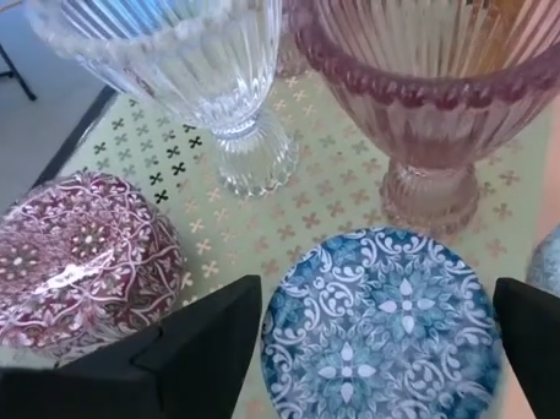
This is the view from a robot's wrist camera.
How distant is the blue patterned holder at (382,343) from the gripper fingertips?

1.5cm.

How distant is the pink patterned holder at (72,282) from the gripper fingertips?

9.1cm.

